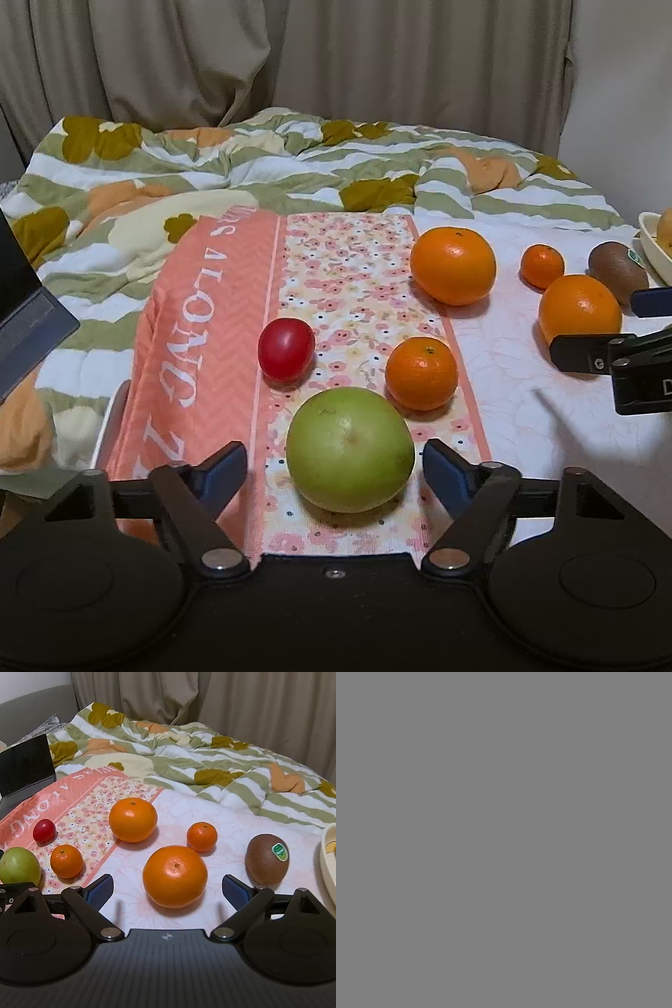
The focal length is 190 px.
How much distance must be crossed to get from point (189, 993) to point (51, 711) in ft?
5.346

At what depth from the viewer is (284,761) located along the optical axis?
3.062 ft

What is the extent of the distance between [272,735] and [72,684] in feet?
5.296

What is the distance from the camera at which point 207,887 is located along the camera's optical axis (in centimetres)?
19.6

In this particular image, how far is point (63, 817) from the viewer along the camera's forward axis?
0.844ft

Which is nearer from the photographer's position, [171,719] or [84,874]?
[84,874]

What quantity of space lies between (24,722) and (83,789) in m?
1.175

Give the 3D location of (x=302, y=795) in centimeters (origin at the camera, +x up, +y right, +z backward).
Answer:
(19.0, 59.8, -68.5)

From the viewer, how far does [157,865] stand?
16.3 centimetres

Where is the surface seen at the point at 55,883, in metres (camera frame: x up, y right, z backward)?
(-0.050, -0.125, -0.186)

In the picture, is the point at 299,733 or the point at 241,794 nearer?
the point at 241,794

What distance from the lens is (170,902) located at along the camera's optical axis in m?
0.159

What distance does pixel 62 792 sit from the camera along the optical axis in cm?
28.6

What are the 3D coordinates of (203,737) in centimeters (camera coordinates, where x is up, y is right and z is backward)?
(57.5, 20.5, -96.1)

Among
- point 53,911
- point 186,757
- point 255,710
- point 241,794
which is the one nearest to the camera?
point 53,911

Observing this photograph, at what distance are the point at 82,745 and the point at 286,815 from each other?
947mm

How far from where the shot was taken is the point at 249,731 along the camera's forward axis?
109.7 centimetres

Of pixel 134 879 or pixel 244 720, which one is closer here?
pixel 134 879

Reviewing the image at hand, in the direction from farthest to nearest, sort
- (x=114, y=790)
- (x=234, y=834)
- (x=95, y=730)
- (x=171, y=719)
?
(x=171, y=719) → (x=95, y=730) → (x=114, y=790) → (x=234, y=834)

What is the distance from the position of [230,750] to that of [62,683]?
4.628 ft

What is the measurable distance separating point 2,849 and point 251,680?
56.04 inches

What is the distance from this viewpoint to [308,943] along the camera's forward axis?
0.142 feet

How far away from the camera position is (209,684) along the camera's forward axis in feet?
3.024
